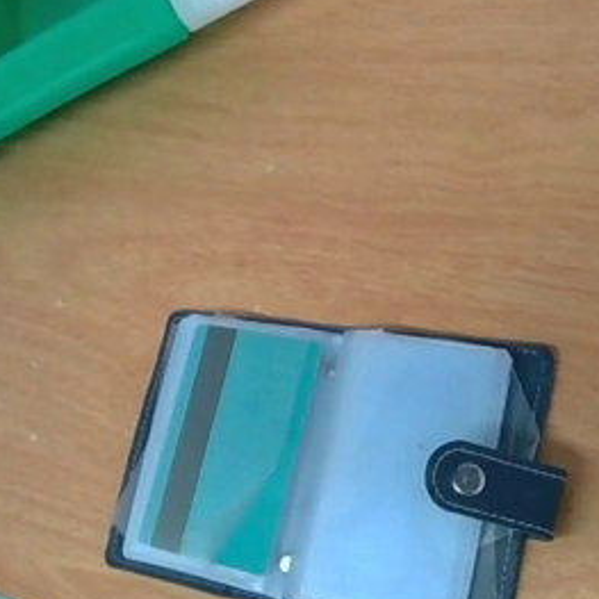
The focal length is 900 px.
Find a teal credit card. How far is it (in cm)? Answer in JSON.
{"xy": [244, 397], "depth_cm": 32.9}
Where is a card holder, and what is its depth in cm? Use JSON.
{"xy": [345, 477], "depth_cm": 30.5}
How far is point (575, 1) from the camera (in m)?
0.33
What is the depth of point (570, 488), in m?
0.28
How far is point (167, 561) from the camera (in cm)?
32.3
